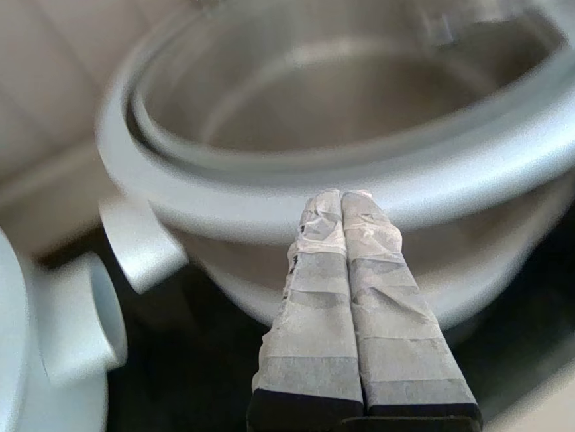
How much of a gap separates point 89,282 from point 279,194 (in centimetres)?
18.6

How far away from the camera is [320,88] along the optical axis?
456 millimetres

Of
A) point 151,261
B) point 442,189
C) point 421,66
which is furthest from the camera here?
point 421,66

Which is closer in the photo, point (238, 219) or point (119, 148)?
point (238, 219)

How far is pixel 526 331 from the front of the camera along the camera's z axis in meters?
0.330

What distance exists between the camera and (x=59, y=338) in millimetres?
286

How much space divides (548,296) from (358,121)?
236mm

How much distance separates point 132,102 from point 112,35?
0.204 meters

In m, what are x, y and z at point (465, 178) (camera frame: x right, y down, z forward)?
(0.071, -0.015, 0.169)

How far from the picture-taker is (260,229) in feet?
0.611

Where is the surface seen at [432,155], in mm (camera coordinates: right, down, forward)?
(61, -25, 179)

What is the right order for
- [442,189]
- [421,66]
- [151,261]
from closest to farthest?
[442,189] < [151,261] < [421,66]

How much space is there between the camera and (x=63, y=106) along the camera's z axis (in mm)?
464

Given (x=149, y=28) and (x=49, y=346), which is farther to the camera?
(x=149, y=28)

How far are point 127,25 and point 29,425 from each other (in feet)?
1.199

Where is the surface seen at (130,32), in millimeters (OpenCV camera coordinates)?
(-158, -186, 449)

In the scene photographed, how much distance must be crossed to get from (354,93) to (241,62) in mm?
118

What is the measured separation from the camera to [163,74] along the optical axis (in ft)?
1.175

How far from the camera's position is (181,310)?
379 mm

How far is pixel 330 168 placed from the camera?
0.628 ft

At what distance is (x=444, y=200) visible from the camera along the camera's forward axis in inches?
6.61
